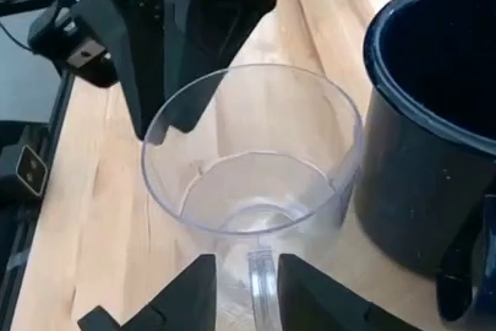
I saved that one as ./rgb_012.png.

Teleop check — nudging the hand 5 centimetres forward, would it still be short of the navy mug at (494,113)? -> yes
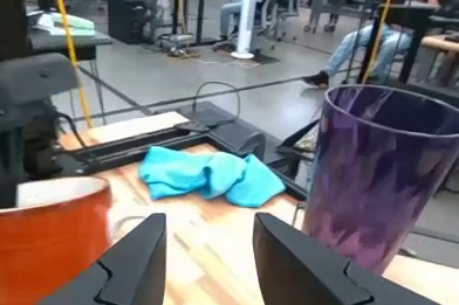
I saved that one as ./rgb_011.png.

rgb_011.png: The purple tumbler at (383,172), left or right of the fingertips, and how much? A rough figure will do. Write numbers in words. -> right: twelve centimetres
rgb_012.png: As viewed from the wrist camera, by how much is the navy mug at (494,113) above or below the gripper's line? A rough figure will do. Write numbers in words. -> up: three centimetres
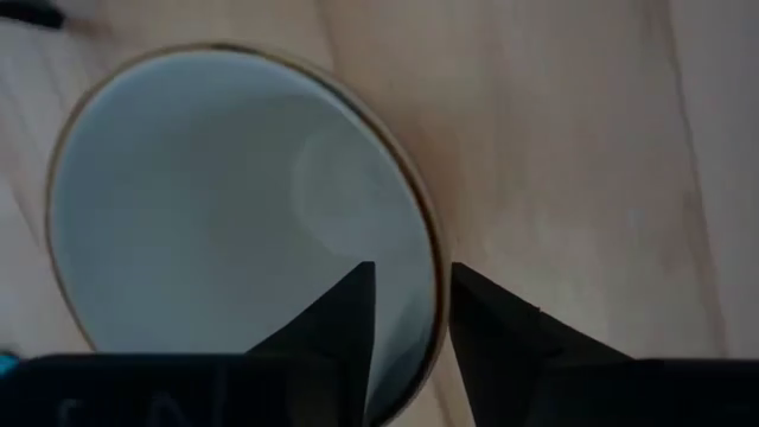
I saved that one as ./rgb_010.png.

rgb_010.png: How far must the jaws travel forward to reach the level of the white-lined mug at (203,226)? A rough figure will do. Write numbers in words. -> three centimetres
